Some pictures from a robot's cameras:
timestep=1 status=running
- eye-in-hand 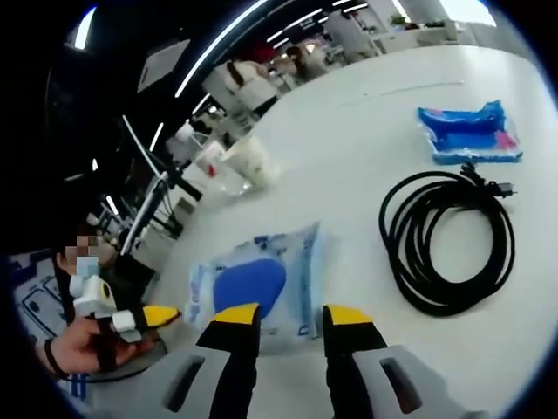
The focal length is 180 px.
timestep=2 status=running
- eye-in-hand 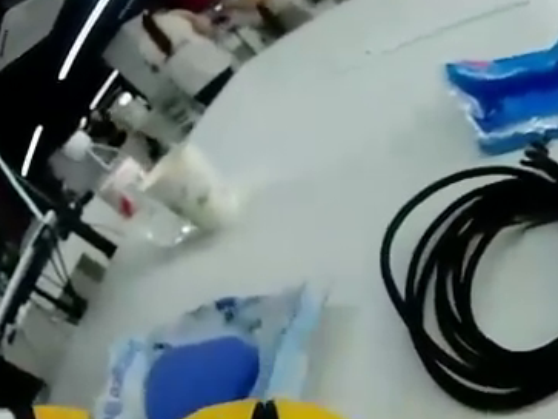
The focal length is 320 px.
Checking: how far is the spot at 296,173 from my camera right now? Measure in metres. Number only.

0.299

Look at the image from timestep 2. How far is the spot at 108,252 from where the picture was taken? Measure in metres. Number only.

0.648

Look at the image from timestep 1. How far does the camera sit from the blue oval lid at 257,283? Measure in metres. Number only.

0.174

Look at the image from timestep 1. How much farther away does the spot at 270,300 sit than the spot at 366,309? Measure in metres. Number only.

0.041

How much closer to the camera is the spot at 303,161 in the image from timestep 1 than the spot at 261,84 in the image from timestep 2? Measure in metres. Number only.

0.364

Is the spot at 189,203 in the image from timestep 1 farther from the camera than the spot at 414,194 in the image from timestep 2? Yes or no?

yes

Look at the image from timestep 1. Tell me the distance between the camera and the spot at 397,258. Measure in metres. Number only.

0.109

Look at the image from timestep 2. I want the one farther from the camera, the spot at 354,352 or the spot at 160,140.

spot at 160,140

